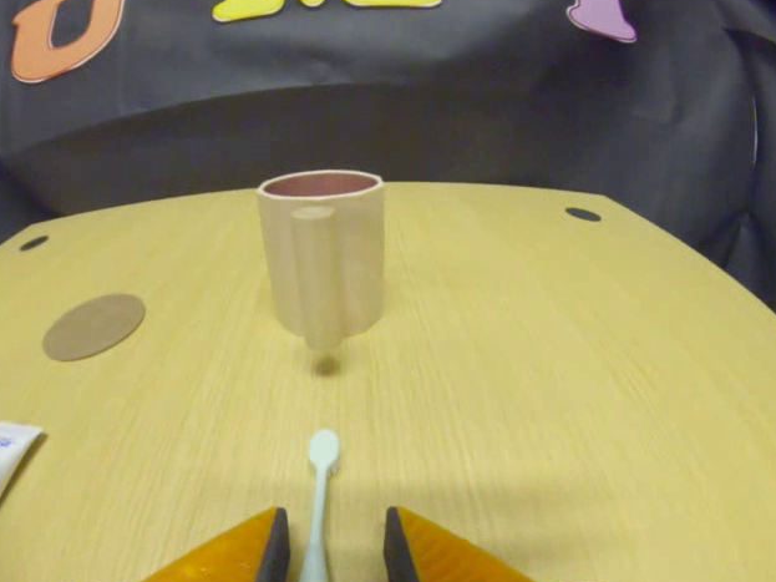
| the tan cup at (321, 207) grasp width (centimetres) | 7 |
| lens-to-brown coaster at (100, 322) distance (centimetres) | 27 |
